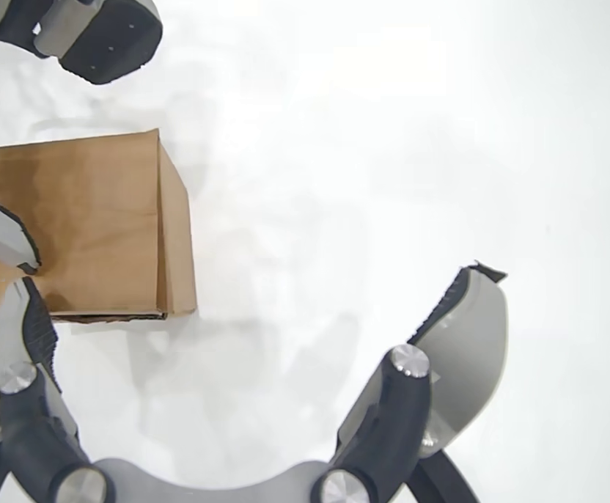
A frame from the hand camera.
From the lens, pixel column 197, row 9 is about 25 cm away.
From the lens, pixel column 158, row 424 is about 21 cm away.
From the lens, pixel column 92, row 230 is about 13 cm away.
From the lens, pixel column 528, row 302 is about 25 cm away.
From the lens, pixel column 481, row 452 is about 23 cm away.
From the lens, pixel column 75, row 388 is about 20 cm away.
